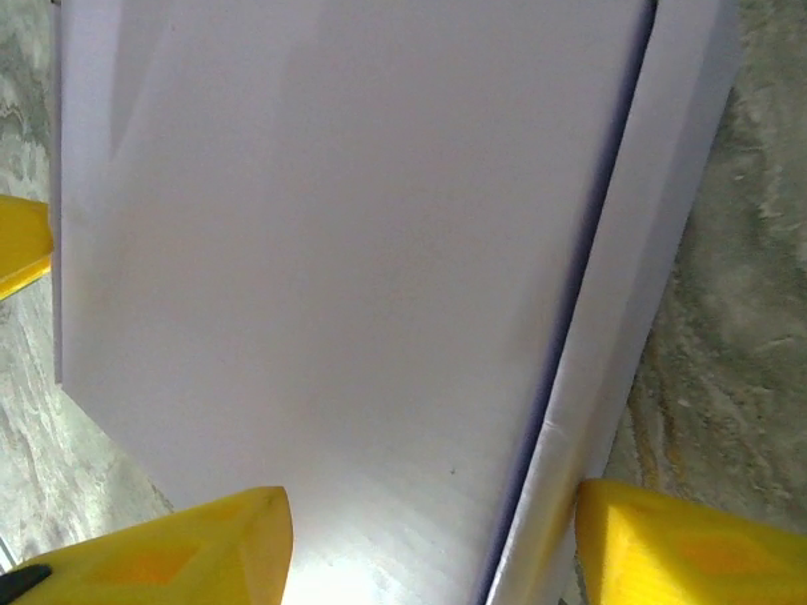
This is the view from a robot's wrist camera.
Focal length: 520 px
The box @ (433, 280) sits 4 centimetres from the gripper's fingertips.
